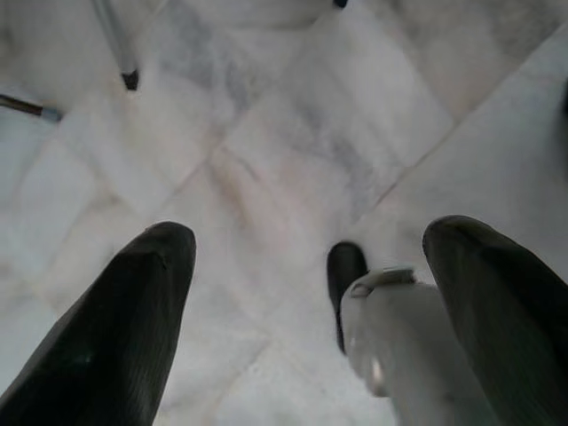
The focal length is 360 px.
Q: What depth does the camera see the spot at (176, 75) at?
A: approximately 64.3 cm
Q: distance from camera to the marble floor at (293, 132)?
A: approximately 62.3 cm
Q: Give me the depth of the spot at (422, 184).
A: approximately 59.9 cm
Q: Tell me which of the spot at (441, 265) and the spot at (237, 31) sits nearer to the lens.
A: the spot at (441, 265)
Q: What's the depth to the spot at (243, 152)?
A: approximately 63.1 cm
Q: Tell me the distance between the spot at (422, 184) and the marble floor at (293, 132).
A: approximately 23.6 cm
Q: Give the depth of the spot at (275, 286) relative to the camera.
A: approximately 62.4 cm
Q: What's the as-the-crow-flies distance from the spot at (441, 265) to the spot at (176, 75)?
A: approximately 65.5 cm
